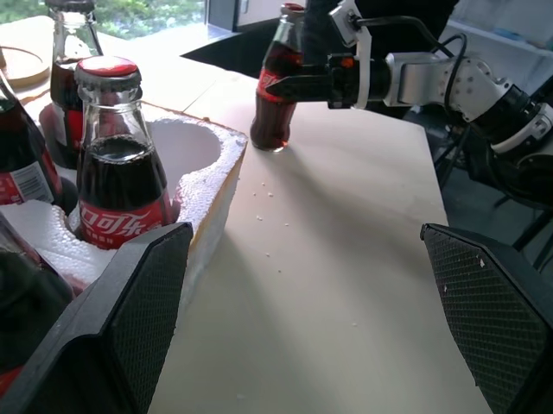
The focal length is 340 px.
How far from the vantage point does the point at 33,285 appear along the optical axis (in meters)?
0.117

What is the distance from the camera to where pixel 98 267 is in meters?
0.174

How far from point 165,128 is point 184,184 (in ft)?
0.235

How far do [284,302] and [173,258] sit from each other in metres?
0.216

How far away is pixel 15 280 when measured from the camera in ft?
0.366

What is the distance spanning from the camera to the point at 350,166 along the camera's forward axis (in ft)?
1.574

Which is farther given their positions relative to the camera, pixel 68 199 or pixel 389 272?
pixel 389 272

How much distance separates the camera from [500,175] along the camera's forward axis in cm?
38.8

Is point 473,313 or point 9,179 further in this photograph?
point 9,179

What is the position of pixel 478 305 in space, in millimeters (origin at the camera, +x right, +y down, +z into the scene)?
(44, 21, 74)

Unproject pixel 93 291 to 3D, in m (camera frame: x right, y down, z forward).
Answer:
(-0.035, 0.016, 0.064)

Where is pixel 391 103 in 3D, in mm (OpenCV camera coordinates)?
(131, -121, 386)

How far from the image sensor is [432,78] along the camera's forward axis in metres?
0.366

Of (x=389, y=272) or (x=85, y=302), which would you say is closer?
(x=85, y=302)

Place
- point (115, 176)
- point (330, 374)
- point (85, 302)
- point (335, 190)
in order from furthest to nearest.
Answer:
point (335, 190), point (330, 374), point (115, 176), point (85, 302)

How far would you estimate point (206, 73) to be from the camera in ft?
2.028

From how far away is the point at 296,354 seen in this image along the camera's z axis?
0.258 meters

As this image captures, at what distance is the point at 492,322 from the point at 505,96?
0.365 metres

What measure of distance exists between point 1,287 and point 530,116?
0.440m

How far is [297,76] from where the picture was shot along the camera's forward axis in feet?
1.281

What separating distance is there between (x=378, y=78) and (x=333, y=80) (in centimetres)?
5.0

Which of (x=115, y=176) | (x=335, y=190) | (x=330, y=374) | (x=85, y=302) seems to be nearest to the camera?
(x=85, y=302)
